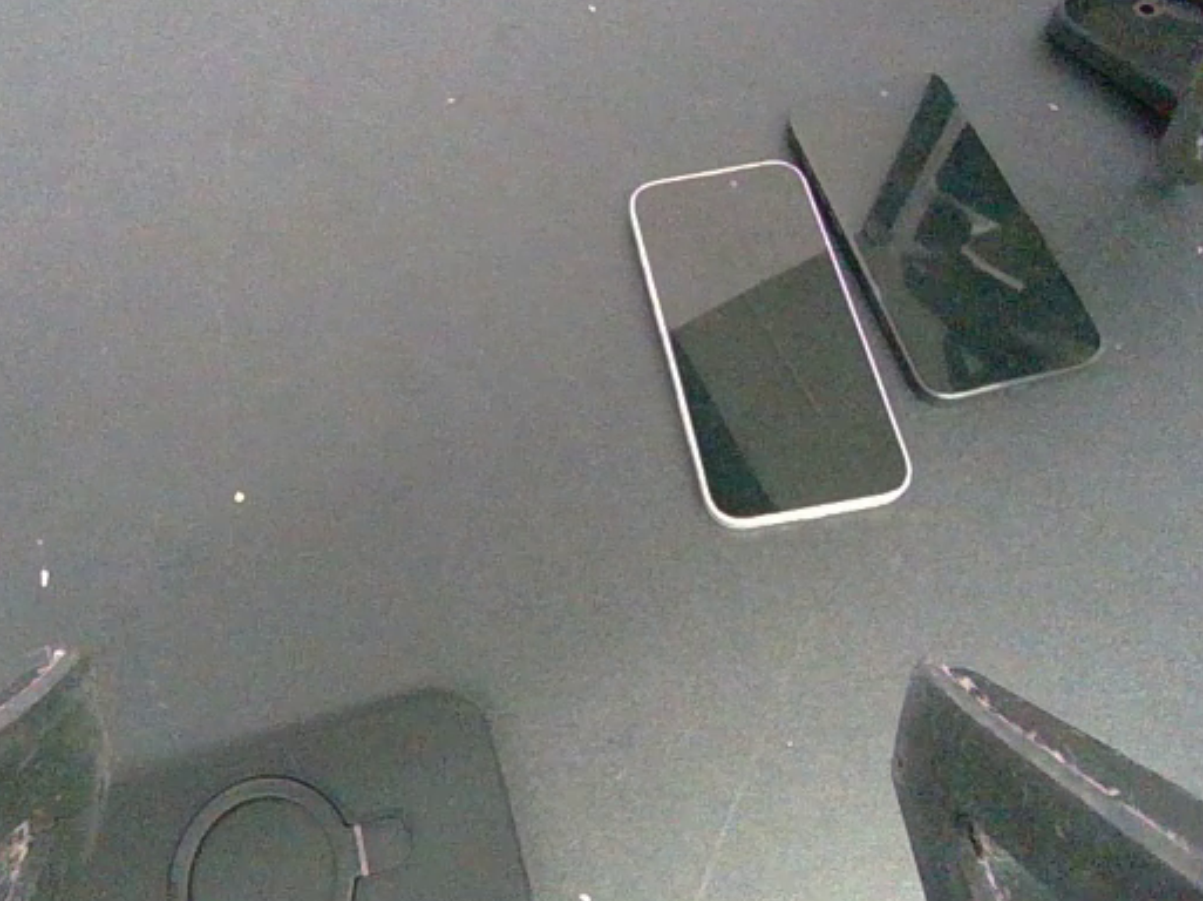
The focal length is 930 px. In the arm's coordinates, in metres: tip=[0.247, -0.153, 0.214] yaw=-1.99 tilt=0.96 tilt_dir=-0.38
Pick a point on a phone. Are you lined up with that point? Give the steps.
Phone: at (791, 428)
Going straight down, the gripper lands at: (546, 842)
Gap right in the picture: about 0.089 m
Gap up in the picture: about 0.133 m
Picture right, in the arm's axes = (cos(yaw), sin(yaw)) = (cos(-1.99), sin(-1.99)) = (-0.407, -0.913)
Picture up, in the arm's axes = (-sin(yaw), cos(yaw)) = (0.913, -0.407)
Move = gap right * picture right + gap up * picture up = 0.089 * (-0.407, -0.913) + 0.133 * (0.913, -0.407) = (0.085, -0.135) m
Goal = tip + move = (0.247, -0.153) + (0.085, -0.135) = (0.332, -0.288) m
Distance to move = sqrt(0.085^2 + (-0.135)^2) = 0.160 m
Lined up (within 0.02 m)? 0.160 >= 0.02, so no
